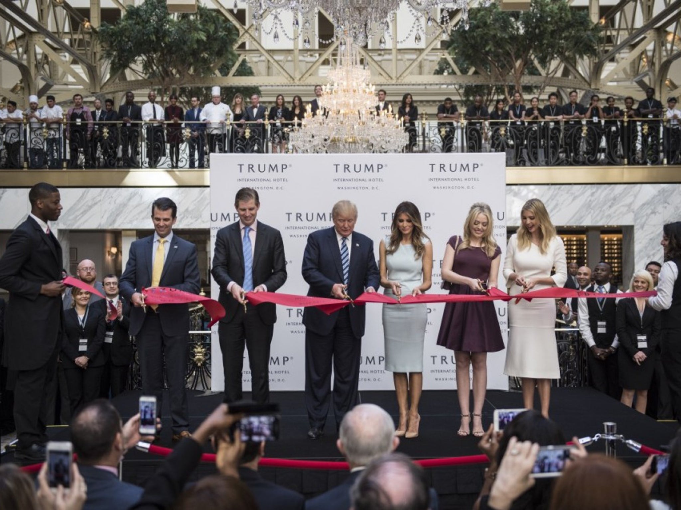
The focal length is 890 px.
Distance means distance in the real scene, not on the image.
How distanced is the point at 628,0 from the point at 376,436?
17909 millimetres

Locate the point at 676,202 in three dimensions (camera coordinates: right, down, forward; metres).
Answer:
(5.66, -0.89, 14.95)

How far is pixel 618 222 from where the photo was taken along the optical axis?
49.9 feet

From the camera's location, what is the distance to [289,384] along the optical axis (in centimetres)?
820

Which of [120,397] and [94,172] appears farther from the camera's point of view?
[94,172]

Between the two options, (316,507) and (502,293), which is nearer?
(316,507)

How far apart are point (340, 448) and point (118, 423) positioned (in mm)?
808

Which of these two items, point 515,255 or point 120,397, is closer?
point 515,255

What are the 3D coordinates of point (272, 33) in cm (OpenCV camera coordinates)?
(-195, -635, 2544)

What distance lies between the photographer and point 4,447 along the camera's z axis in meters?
7.11

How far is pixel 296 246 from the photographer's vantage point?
8.16 meters

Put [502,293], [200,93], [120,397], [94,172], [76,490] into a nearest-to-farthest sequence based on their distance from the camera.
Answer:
1. [76,490]
2. [502,293]
3. [120,397]
4. [94,172]
5. [200,93]

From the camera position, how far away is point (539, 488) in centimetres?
315

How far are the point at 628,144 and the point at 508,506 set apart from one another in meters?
13.6

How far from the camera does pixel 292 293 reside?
804 cm

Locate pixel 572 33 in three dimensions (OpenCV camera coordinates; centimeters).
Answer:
(455, -436, 1747)

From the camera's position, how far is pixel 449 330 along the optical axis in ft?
20.7

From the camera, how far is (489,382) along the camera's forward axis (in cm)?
837

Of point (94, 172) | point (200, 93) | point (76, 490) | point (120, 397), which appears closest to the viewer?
point (76, 490)

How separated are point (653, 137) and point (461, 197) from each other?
8.35m

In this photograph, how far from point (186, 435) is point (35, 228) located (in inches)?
64.3

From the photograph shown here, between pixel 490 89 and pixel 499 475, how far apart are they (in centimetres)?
1928

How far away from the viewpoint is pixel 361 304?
625 cm
